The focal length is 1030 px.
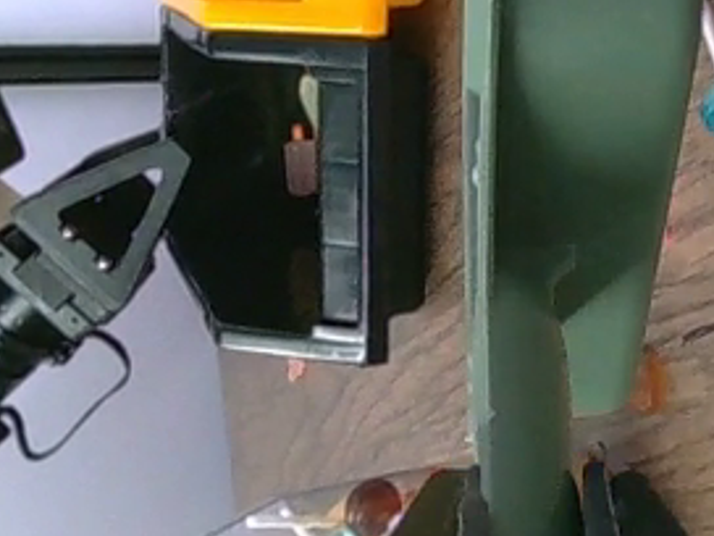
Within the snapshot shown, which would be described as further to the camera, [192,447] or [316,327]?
[192,447]

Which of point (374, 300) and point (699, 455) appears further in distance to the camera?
point (374, 300)

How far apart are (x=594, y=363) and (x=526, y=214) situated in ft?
0.110

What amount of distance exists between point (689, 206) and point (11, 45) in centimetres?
86.5

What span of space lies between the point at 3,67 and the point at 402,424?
0.671 metres

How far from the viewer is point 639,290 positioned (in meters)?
0.127

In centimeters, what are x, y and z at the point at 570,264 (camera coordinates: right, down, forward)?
(2.5, 0.0, 11.7)

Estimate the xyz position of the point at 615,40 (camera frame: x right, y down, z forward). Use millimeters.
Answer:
(26, -23, 101)

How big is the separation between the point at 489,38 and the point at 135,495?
87.1 cm

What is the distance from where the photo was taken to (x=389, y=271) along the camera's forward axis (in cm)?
38.7

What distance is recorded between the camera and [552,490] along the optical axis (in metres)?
0.086

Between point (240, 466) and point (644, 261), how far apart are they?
74.7 cm

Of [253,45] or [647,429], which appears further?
[253,45]

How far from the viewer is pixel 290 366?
2.120 feet

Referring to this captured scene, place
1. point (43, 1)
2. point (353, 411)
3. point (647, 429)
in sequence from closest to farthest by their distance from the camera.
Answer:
point (647, 429), point (353, 411), point (43, 1)

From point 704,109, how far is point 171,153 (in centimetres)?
33.5

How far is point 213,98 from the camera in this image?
51.9cm

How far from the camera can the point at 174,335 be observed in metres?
0.966

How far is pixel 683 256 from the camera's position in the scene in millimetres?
238

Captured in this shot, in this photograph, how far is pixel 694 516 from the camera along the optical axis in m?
0.246

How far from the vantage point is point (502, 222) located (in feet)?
0.373

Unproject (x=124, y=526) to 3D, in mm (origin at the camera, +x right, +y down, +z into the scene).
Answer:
(-188, 212, 915)

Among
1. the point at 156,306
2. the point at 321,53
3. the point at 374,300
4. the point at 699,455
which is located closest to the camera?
the point at 699,455
